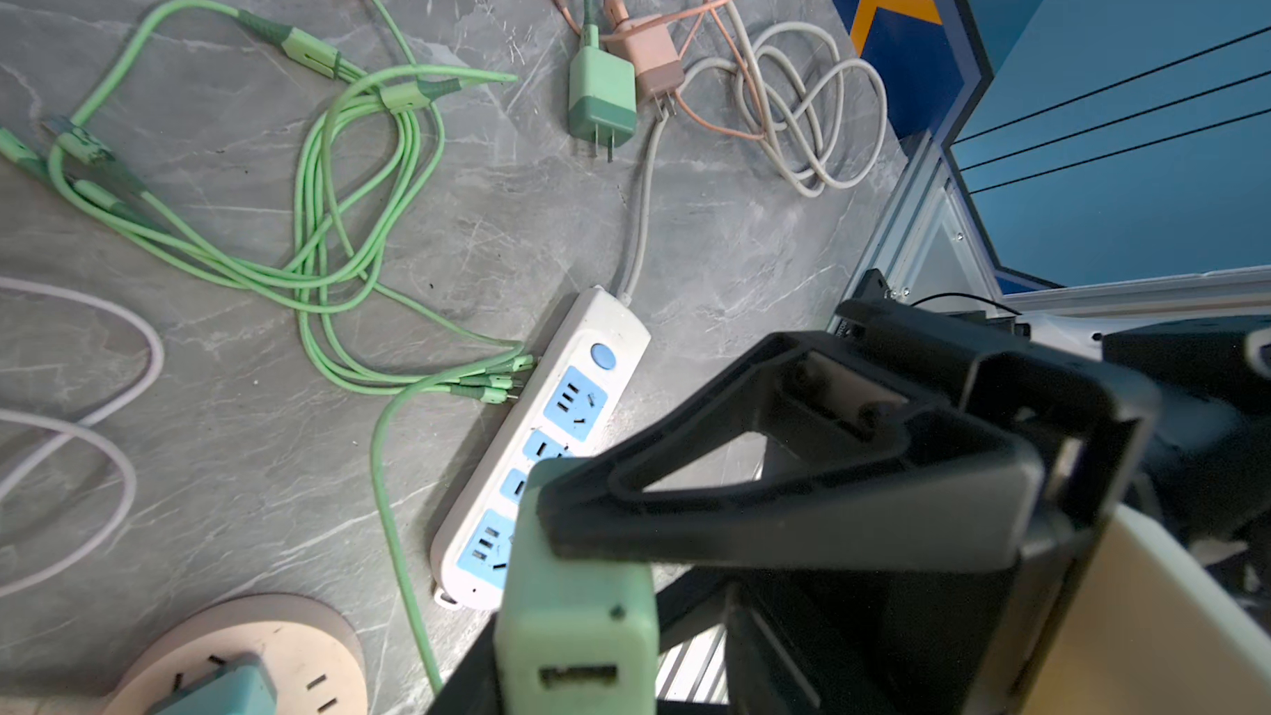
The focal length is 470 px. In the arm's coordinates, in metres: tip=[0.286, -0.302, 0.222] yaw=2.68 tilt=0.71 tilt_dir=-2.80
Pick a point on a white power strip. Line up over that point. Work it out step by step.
White power strip: pixel (607, 329)
Spot straight below the gripper: (432, 471)
Gap right in the picture ≈ 0.100 m
Gap up in the picture ≈ 0.079 m
Picture right, in the arm's axes = (cos(yaw), sin(yaw)) = (cos(2.68), sin(2.68)) = (-0.895, 0.445)
Picture up, in the arm's axes = (-sin(yaw), cos(yaw)) = (-0.445, -0.895)
Move = gap right × picture right + gap up × picture up = 0.100 × (-0.895, 0.445) + 0.079 × (-0.445, -0.895) = (-0.125, -0.026) m
New position = tip + move = (0.286, -0.302) + (-0.125, -0.026) = (0.161, -0.328) m
Distance to move = √((-0.125)² + (-0.026)²) = 0.128 m
Lined up already (within 0.02 m)? 0.128 ≥ 0.02, so no
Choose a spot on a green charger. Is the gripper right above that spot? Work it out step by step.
Green charger: pixel (578, 611)
Spot straight below the gripper: (432, 471)
Gap right in the picture ≈ -0.016 m, ignoring height (the point only appears right of the landing spot because of the viewpoint)
Gap up in the picture ≈ 0.014 m, ignoring height (the point only appears below the landing spot because of the viewpoint)
Picture right, in the arm's axes = (cos(yaw), sin(yaw)) = (cos(2.68), sin(2.68)) = (-0.895, 0.445)
Picture up, in the arm's axes = (-sin(yaw), cos(yaw)) = (-0.445, -0.895)
Move = gap right × picture right + gap up × picture up = -0.016 × (-0.895, 0.445) + 0.014 × (-0.445, -0.895) = (0.008, -0.020) m
New position = tip + move = (0.286, -0.302) + (0.008, -0.020) = (0.294, -0.322) m
Distance to move = √(0.008² + (-0.020)²) = 0.022 m
Lined up (within 0.02 m)? 0.022 ≥ 0.02, so no
